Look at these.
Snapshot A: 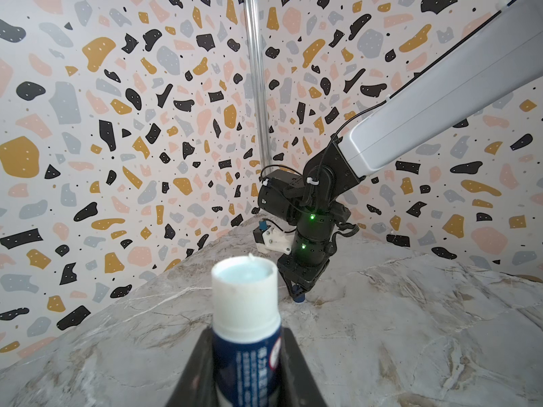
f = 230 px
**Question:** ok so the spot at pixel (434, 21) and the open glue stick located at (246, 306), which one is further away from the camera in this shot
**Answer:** The spot at pixel (434, 21)

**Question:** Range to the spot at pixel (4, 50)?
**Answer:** 33.9 cm

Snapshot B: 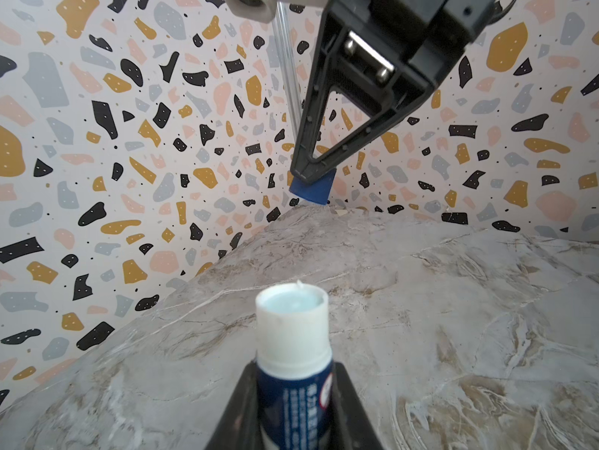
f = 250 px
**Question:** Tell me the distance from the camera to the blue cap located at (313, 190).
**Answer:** 16.4 cm

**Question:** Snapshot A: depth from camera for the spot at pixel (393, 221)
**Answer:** 66.5 cm

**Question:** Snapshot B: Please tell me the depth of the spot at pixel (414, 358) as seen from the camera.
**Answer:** 32.5 cm

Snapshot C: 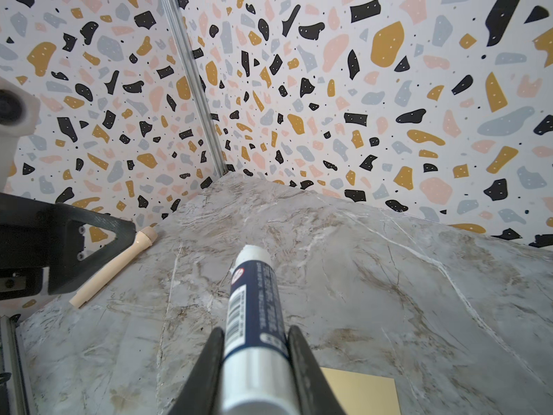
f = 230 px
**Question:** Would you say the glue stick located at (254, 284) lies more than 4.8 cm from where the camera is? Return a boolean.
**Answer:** True

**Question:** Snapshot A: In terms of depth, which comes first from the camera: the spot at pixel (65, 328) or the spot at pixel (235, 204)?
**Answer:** The spot at pixel (65, 328)

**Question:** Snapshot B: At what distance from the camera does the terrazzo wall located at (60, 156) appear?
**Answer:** 41.9 cm

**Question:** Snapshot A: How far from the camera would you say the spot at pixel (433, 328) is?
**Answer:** 39.6 cm

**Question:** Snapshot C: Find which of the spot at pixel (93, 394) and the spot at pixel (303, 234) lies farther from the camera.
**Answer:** The spot at pixel (303, 234)

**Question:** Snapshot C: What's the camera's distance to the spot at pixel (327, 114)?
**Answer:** 58.9 cm

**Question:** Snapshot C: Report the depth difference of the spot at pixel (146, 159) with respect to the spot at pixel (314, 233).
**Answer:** 14.0 cm

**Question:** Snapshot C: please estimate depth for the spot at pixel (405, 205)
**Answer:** 59.4 cm

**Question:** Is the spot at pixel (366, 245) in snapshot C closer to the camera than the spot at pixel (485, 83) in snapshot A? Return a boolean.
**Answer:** False

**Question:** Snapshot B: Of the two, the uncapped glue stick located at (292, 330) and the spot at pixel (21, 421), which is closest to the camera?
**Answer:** The uncapped glue stick located at (292, 330)

